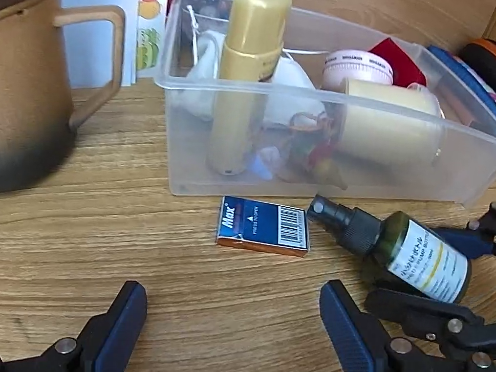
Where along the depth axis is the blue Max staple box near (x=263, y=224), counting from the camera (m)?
0.155m

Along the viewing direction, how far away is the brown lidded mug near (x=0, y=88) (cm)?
9.7cm

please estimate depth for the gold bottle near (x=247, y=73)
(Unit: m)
0.120m

